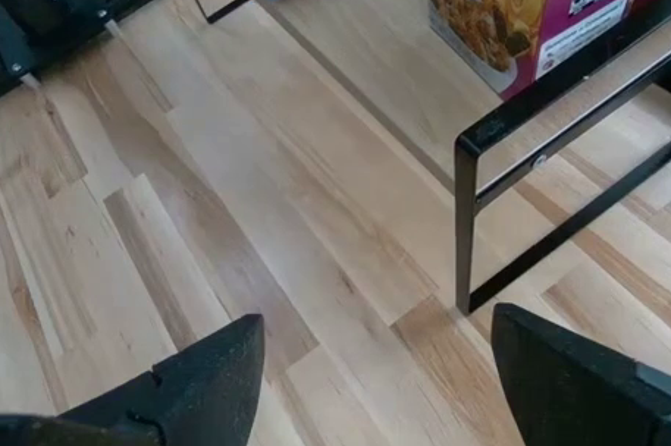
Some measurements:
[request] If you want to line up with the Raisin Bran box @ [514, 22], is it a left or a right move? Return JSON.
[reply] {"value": "right"}
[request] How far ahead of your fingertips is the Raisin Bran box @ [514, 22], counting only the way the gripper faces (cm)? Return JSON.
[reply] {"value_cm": 8.4}
